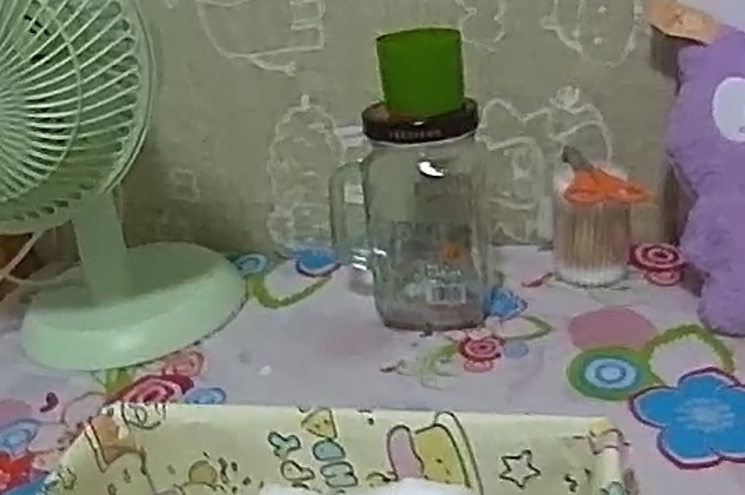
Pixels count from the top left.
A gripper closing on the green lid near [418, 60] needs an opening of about 0.049 meters.
